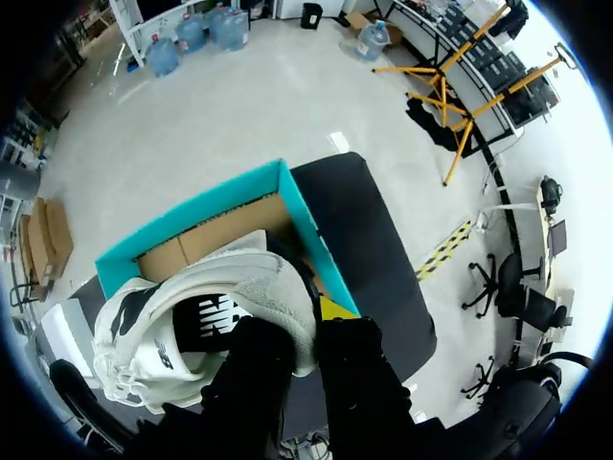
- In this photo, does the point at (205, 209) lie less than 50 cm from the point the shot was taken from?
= Yes.
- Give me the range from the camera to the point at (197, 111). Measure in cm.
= 120.0
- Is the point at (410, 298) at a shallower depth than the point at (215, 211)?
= No.
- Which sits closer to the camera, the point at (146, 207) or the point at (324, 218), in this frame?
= point at (324, 218)
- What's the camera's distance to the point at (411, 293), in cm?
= 47.4
